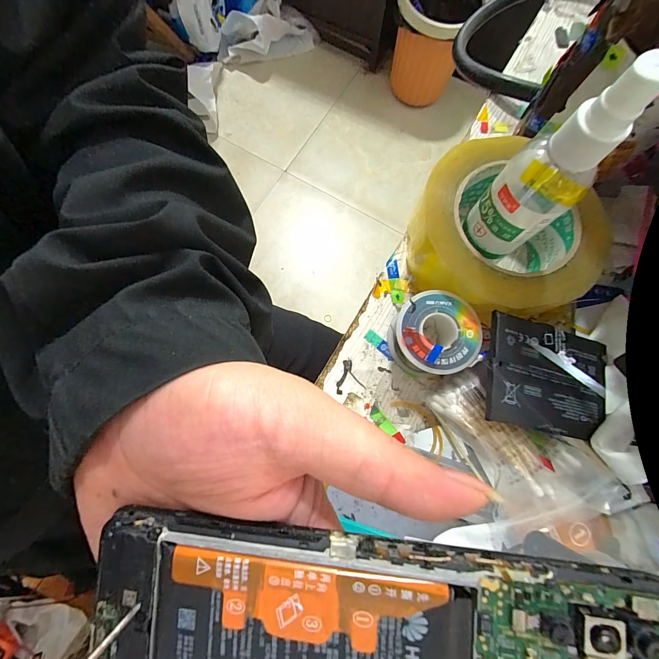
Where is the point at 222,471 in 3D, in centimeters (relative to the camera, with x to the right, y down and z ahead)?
(-2.9, 3.9, 8.4)

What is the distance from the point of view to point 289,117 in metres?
1.210

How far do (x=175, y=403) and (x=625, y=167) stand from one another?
327mm

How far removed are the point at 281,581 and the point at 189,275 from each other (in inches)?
4.12

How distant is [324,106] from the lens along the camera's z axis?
48.02 inches

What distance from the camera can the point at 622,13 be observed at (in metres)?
0.162

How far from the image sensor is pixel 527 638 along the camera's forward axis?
3.16 inches

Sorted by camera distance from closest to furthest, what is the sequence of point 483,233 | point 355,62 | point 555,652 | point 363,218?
point 555,652 → point 483,233 → point 363,218 → point 355,62

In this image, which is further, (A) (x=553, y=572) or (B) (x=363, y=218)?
(B) (x=363, y=218)

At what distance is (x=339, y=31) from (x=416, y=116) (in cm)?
43.7

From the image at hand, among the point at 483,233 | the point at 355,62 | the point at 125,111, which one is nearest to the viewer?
the point at 125,111

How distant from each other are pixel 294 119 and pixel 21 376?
137.5cm

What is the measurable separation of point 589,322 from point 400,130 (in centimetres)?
128.6

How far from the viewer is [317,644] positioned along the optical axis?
8.4cm

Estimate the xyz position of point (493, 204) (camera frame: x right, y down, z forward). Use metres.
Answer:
(0.093, -0.071, 0.173)

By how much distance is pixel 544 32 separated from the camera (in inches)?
12.02

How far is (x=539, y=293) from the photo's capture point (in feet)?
0.618

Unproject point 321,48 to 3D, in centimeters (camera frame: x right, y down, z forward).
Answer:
(-3.1, -113.6, 124.2)

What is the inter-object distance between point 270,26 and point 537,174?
1.417 metres

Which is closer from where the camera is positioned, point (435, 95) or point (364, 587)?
point (364, 587)

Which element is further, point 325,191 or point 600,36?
point 325,191

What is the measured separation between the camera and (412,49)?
1072 mm

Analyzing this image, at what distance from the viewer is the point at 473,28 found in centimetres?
32.2
